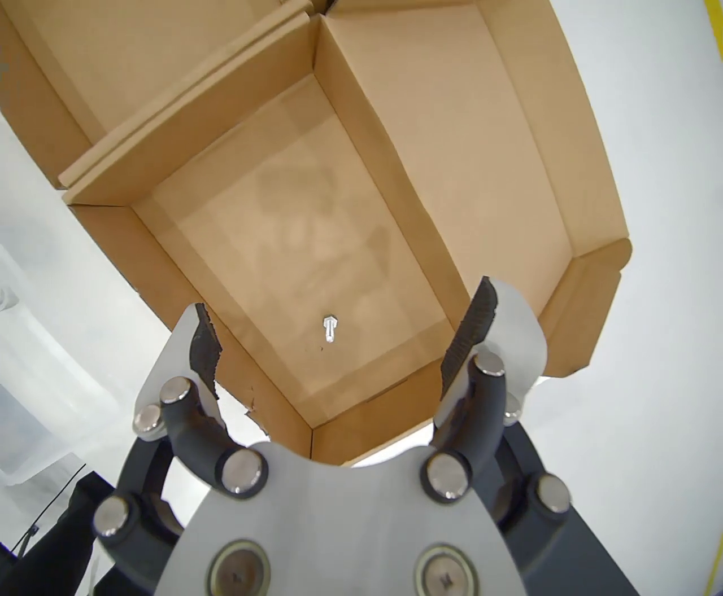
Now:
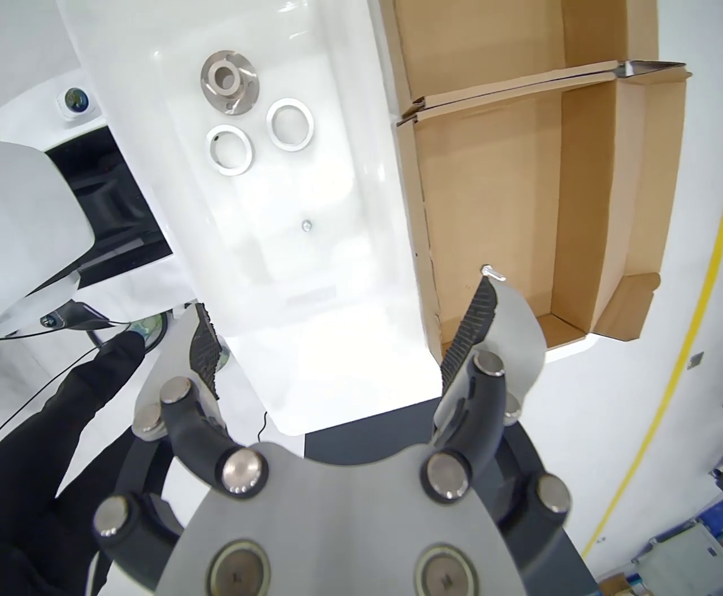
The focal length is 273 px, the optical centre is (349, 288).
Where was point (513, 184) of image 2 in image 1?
[309, 209]
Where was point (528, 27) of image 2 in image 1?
[221, 18]
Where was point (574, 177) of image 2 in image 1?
[378, 171]
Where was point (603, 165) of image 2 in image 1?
[381, 142]
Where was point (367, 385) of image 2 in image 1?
hidden
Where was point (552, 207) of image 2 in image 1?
[383, 218]
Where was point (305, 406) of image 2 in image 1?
hidden
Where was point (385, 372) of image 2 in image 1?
hidden
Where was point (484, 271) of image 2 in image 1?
[325, 327]
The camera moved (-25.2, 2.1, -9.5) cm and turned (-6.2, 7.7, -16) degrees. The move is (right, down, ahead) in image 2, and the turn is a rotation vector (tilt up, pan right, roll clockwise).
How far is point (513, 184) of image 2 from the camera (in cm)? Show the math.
In image 1: (309, 209)
Lens distortion: too large to triangulate
Depth ~ 33.1 cm
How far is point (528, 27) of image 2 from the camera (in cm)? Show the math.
In image 1: (221, 18)
Lens distortion: too large to triangulate
Depth ~ 26.1 cm
